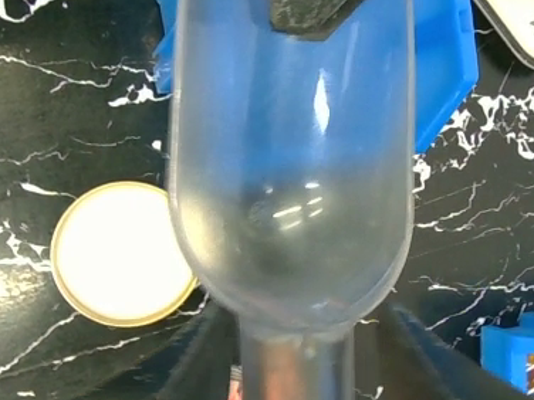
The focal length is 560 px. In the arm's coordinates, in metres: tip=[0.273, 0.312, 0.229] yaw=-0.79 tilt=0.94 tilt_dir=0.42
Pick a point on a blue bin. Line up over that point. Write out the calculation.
Blue bin: at (443, 24)
Spot straight below the gripper: (305, 312)
Gap right in the picture ≈ 0.132 m
Gap up in the picture ≈ 0.132 m
Picture right, in the arm's axes = (cos(yaw), sin(yaw)) = (cos(-0.79), sin(-0.79)) = (0.704, -0.710)
Picture up, in the arm's axes = (-sin(yaw), cos(yaw)) = (0.710, 0.704)
Move = gap right * picture right + gap up * picture up = 0.132 * (0.704, -0.710) + 0.132 * (0.710, 0.704) = (0.187, -0.001) m
New position = tip + move = (0.273, 0.312) + (0.187, -0.001) = (0.460, 0.311) m
Distance to move = sqrt(0.187^2 + (-0.001)^2) = 0.187 m
Lined up before the move (within 0.02 m)? 0.187 >= 0.02, so no
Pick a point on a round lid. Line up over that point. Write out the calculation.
Round lid: at (118, 265)
Spot straight below the gripper: (305, 312)
Gap right in the picture ≈ -0.025 m
Gap up in the picture ≈ 0.002 m
Picture right, in the arm's axes = (cos(yaw), sin(yaw)) = (cos(-0.79), sin(-0.79)) = (0.704, -0.710)
Picture up, in the arm's axes = (-sin(yaw), cos(yaw)) = (0.710, 0.704)
Move = gap right * picture right + gap up * picture up = -0.025 * (0.704, -0.710) + 0.002 * (0.710, 0.704) = (-0.016, 0.019) m
New position = tip + move = (0.273, 0.312) + (-0.016, 0.019) = (0.257, 0.331) m
Distance to move = sqrt((-0.016)^2 + 0.019^2) = 0.025 m
Lined up before the move (within 0.02 m)? 0.025 >= 0.02, so no
